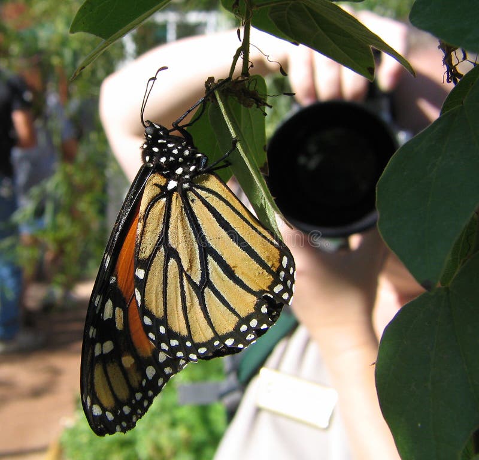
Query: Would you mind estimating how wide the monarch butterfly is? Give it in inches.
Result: approx. 1.3 inches
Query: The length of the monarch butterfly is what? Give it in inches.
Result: approx. 2.6 inches
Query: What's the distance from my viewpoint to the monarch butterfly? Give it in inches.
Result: approx. 6.3 inches
